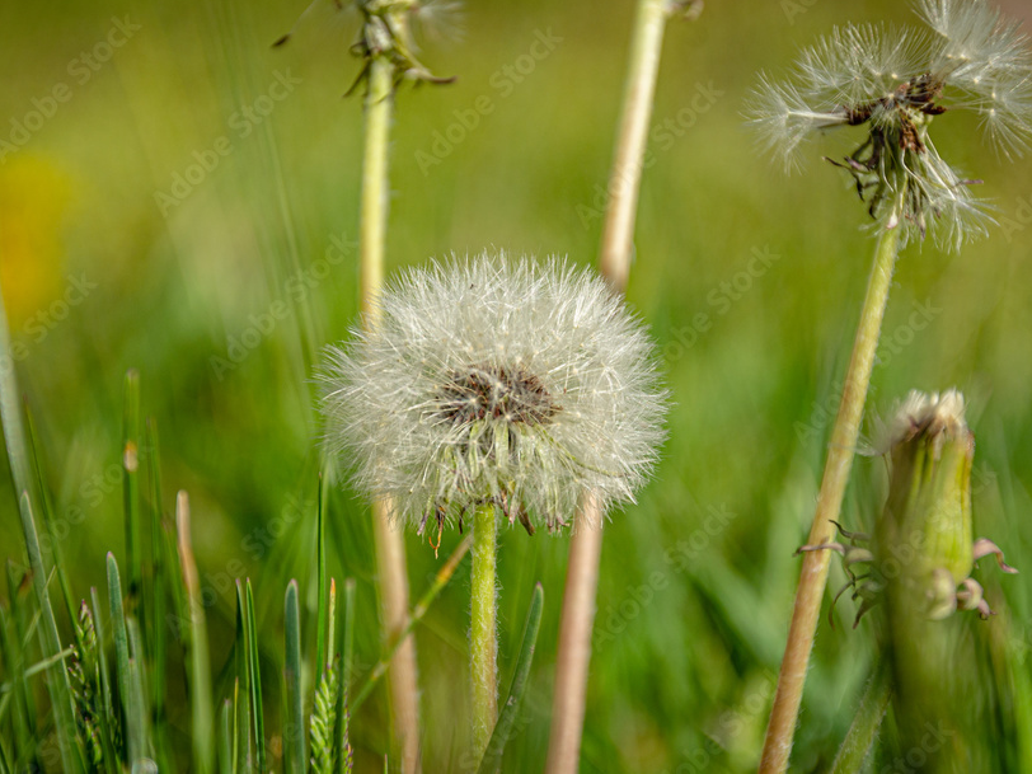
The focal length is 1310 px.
**will need to grip the dandelion stem near column 484, row 624, how wide is it
Tell me briefly.**
Somewhere near 0.3 centimeters.

**Judging by the image, how wide do you think the dandelion seed with white pappus near column 498, row 394 is? Tell me briefly.**
It's about 4.0 centimeters across.

**depth from camera for the dandelion stem near column 484, row 624
Tell me briefly.**
Close to 15.0 centimeters.

**I want to know how far the slender green grass blade near column 3, row 350 is from the dandelion stem near column 484, row 624. Tell me briefly.**
That's roughly 6.6 centimeters.

**Give the depth of the dandelion seed with white pappus near column 498, row 394 relative to the camera. Tell me briefly.**
The camera is 15.4 centimeters from the dandelion seed with white pappus near column 498, row 394.

